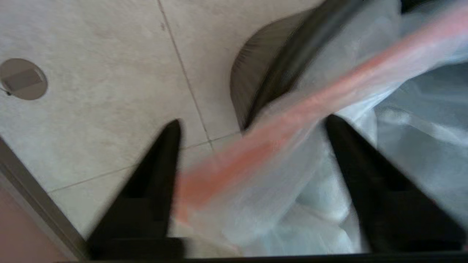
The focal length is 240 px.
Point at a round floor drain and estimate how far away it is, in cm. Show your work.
Pixel: (22, 78)
Edges: (24, 59), (24, 99)
Span in the image = 99 - 59 = 40 px
Real span ≈ 6.0 cm
Depth = focal length × real span / span in the image = 240 × 6.0 / 40 = 36.0 cm
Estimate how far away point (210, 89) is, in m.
0.385
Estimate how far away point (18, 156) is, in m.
0.390
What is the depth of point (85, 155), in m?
0.405
